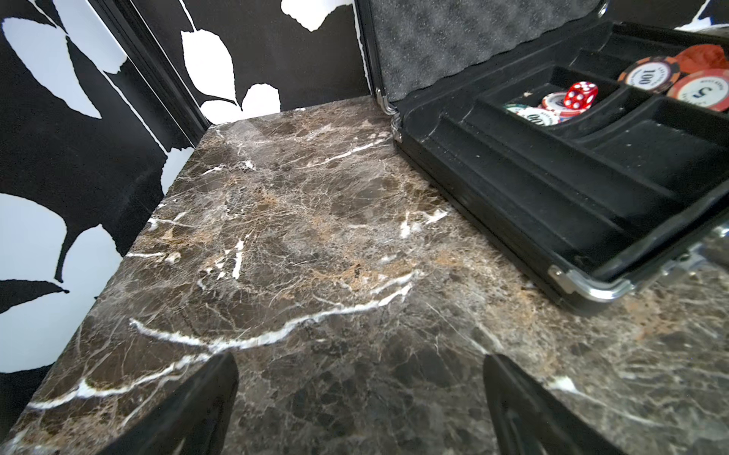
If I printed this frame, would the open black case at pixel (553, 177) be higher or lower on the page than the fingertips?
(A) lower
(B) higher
B
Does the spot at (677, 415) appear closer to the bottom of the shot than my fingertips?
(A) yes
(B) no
A
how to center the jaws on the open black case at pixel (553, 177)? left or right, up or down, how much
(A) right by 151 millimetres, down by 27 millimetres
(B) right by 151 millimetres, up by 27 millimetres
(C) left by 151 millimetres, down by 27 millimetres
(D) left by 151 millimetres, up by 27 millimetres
B
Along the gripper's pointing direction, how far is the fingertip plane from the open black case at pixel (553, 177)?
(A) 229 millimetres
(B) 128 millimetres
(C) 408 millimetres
B
